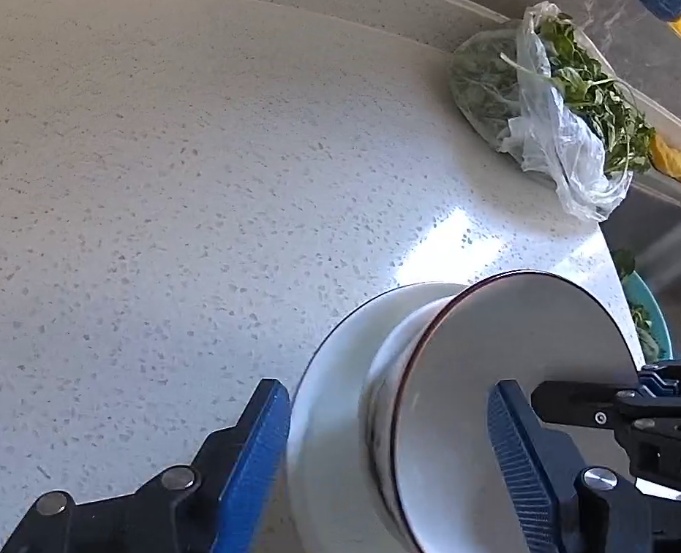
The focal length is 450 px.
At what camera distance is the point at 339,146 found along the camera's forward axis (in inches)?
13.04

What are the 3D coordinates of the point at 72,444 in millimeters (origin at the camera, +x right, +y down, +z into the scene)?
(-126, 75, 172)

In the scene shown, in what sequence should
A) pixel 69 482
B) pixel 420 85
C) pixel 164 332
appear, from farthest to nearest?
pixel 420 85 > pixel 164 332 > pixel 69 482

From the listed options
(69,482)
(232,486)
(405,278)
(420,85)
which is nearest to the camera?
(232,486)

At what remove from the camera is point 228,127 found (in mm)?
303

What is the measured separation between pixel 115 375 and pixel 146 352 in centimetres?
2.0

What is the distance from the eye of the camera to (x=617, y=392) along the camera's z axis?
6.03 inches

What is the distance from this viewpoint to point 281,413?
116 mm

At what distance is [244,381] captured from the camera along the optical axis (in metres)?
0.22

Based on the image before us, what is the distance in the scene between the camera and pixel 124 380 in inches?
7.73

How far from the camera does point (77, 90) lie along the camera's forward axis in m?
0.27

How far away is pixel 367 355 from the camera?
16.1 centimetres

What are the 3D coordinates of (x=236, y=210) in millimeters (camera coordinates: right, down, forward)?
(-64, -41, 272)

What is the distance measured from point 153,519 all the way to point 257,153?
0.876 ft

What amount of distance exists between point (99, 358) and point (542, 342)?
7.95 inches

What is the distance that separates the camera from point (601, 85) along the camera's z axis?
1.229 ft

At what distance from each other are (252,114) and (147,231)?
0.416 feet

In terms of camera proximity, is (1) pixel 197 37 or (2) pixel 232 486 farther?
(1) pixel 197 37

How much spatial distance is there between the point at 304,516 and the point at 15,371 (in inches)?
6.16

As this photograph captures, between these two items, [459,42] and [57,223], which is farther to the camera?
[459,42]

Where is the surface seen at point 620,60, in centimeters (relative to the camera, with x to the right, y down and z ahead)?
(38.7, -31.4, 50.3)

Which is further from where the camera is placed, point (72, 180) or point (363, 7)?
point (363, 7)

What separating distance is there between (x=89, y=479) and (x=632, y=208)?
32.08 inches
